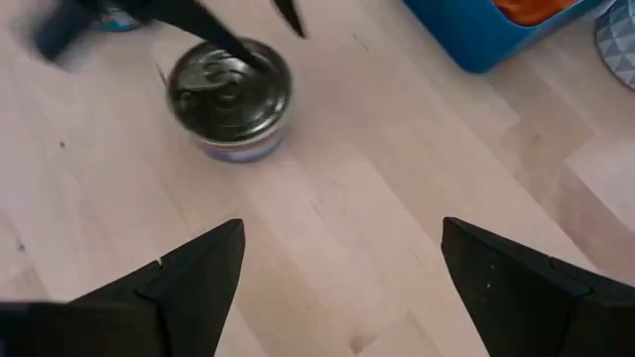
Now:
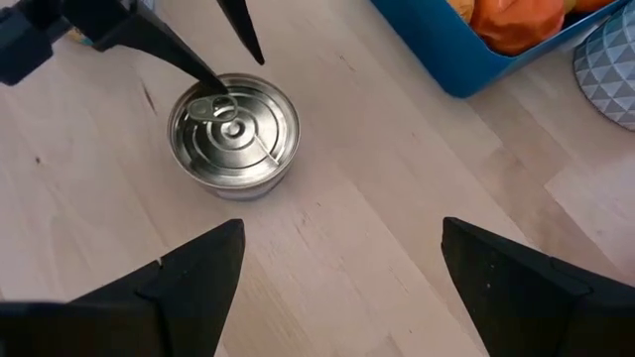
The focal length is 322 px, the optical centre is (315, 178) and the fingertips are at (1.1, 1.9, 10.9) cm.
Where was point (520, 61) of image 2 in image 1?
[540, 32]
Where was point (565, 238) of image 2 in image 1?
[586, 213]
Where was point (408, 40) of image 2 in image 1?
[423, 17]
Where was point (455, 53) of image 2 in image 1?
[472, 26]
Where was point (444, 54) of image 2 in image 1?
[461, 28]
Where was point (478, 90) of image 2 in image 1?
[496, 64]
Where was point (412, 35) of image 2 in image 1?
[427, 11]
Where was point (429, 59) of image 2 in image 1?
[445, 35]
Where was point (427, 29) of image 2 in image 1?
[443, 3]
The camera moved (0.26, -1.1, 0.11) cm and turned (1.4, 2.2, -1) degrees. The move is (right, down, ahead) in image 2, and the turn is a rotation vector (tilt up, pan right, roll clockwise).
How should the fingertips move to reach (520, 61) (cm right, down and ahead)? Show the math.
Match in image 1: (540, 32)
Lens distortion: small, but the parallax is too slight for a reliable depth
Depth ≈ 26.5 cm
Right of the camera = (x − centre x) × depth ÷ focal length = (520 − 315) × 26.5 ÷ 322 = 16.9 cm
Down from the camera = (y − centre y) × depth ÷ focal length = (61 − 178) × 26.5 ÷ 322 = -9.6 cm
Offset = (right, down, depth) − fingertips = (16.9, -9.6, 26.5) − (1.1, 1.9, 10.9) = (15.8, -11.5, 15.6) cm
Would closing now pinch that exact spot? no
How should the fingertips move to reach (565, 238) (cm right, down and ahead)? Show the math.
Match in image 1: (586, 213)
Lens distortion: small
Without the rotation = (586, 213) rotated by (-1.4, -2.2, 1) degrees = (566, 224)
Parallax in y = 224 − 238 = -14 px
Pixels from centre = 224 − 178 = 46 px
Depth = (focal length × move down − pixels from centre × move ahead) ÷ parallax = (322 × (-1.1) − 46 × 0.11) ÷ (-14) = (-354.2 − 5.06) ÷ (-14) = -359.26 ÷ (-14) = 25.7 cm
Right of the camera ≈ 20.2 cm
Down from the camera ≈ 4.9 cm
Offset = (right, down, depth) − fingertips = (20.2, 4.9, 25.7) − (1.1, 1.9, 10.9) = (19.1, 3.0, 14.8) cm
Would closing now pinch that exact spot? no
